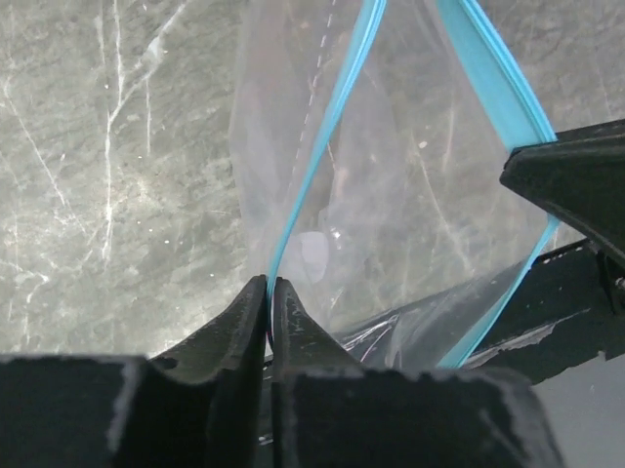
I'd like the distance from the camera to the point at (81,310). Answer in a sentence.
The camera is separated from the point at (81,310) by 31.4 centimetres.
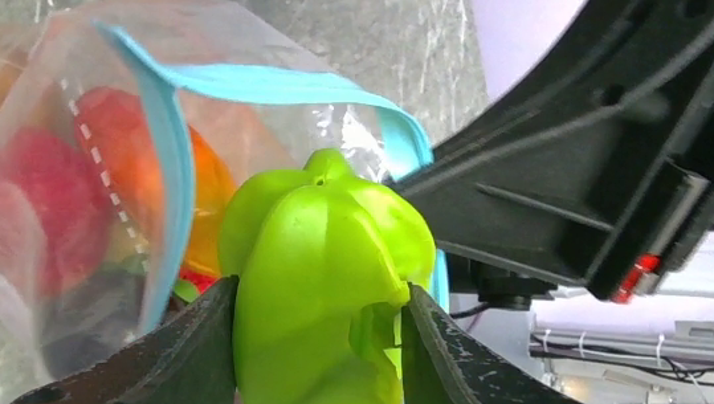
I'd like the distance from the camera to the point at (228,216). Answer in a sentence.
The camera is separated from the point at (228,216) by 15.4 centimetres.
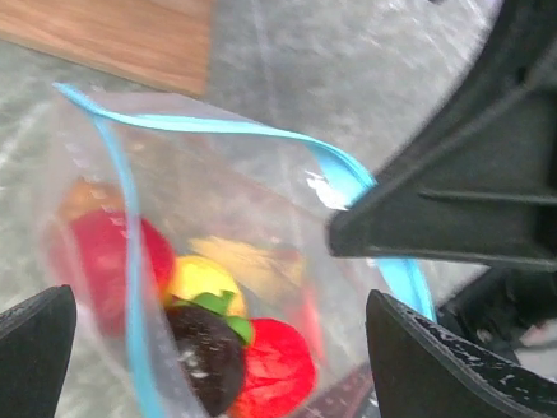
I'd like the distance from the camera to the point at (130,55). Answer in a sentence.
The camera is separated from the point at (130,55) by 45.8 centimetres.
